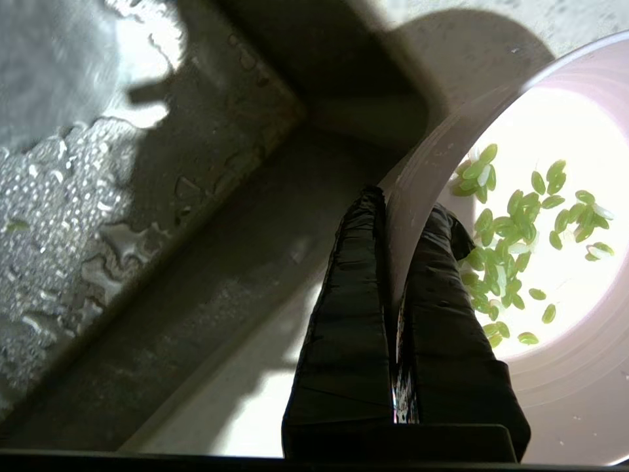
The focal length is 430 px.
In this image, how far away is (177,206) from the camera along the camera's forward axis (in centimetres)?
36.7

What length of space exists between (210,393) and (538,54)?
20.8 cm

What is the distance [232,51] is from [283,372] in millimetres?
250

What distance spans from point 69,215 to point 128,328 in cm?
10.8

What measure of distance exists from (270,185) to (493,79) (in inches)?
8.25

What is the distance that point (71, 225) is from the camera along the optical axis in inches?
14.00

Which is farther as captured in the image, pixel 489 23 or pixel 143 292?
pixel 143 292

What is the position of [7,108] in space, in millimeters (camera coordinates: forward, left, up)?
(322, 220, 91)

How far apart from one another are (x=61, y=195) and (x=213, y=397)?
0.241 m

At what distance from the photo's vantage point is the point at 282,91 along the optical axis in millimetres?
349

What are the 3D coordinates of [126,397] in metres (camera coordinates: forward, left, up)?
(0.386, 0.166, -0.143)

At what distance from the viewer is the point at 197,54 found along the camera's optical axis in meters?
0.329

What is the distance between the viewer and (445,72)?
0.569 feet

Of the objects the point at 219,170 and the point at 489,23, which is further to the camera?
the point at 219,170

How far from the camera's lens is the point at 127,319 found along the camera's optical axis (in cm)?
38.5

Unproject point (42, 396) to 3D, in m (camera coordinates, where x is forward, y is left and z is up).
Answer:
(0.397, 0.243, -0.144)

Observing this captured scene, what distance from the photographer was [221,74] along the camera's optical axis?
0.337 meters

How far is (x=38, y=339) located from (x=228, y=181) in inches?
8.38

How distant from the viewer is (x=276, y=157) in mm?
361

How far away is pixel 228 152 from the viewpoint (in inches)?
14.17

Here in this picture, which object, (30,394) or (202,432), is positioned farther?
(30,394)
